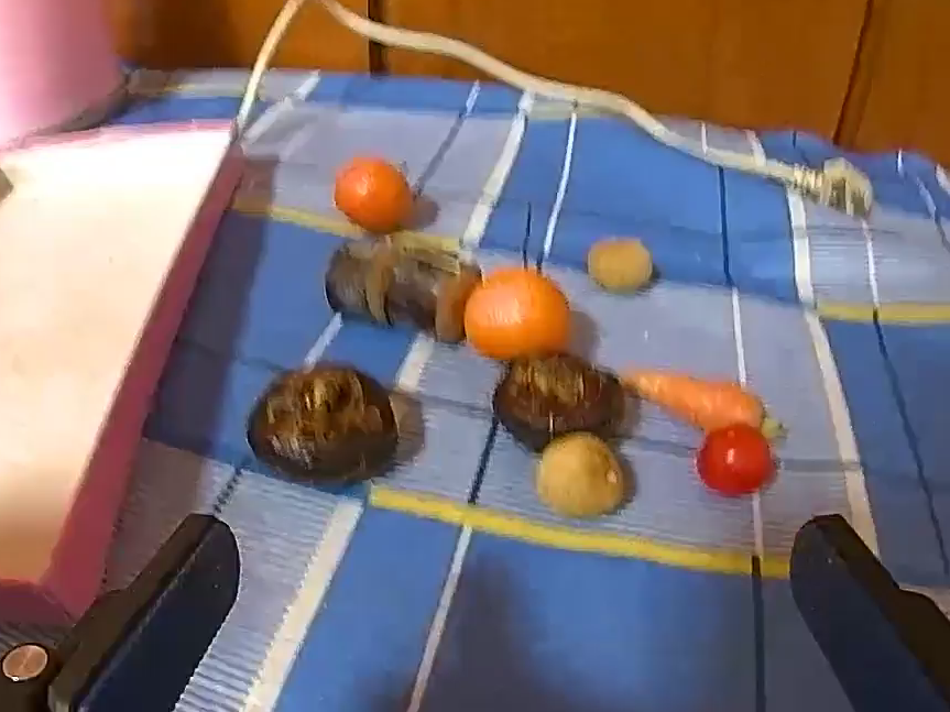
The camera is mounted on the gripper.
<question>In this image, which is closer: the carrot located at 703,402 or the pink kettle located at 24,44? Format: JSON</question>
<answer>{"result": "carrot"}</answer>
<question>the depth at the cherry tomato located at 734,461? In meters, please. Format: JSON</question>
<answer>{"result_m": 0.211}</answer>
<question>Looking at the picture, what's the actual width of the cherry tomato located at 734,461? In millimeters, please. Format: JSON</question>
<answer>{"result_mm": 26}</answer>
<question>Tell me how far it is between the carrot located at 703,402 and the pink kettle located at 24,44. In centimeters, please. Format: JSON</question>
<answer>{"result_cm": 48.0}</answer>
